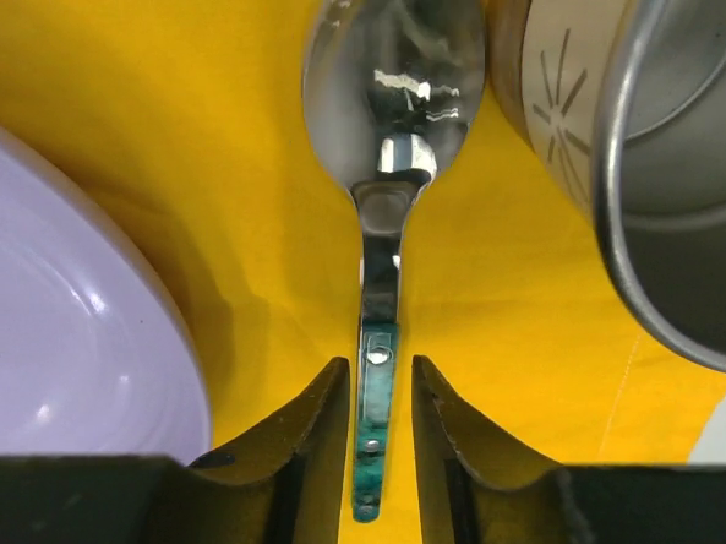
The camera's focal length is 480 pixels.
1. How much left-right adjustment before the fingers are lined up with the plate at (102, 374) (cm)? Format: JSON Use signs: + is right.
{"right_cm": -9.4}
